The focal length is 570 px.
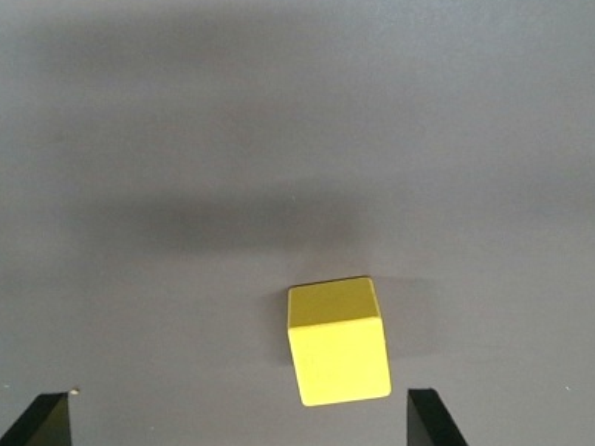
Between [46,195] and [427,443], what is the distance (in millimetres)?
270

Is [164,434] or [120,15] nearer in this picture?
[120,15]

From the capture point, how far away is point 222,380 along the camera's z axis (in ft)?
1.207

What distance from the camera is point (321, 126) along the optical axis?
1.013 ft

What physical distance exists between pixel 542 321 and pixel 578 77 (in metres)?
0.144

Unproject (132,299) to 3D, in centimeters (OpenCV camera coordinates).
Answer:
(-10.1, 4.6, 34.8)

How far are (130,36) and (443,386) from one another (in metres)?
0.279

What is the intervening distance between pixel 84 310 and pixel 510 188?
26.2 centimetres

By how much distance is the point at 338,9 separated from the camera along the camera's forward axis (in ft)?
0.942

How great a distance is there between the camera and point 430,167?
0.316 meters

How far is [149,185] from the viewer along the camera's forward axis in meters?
0.322

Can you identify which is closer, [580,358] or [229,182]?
[229,182]

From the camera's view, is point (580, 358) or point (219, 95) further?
point (580, 358)

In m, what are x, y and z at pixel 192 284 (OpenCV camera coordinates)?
(-0.063, 0.037, 0.344)

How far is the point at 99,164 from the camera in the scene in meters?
0.318

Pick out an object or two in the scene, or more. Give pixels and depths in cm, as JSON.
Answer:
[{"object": "yellow block", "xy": [340, 344], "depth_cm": 30.1}]

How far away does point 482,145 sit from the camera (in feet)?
1.021

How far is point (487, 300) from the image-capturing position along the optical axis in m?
0.345
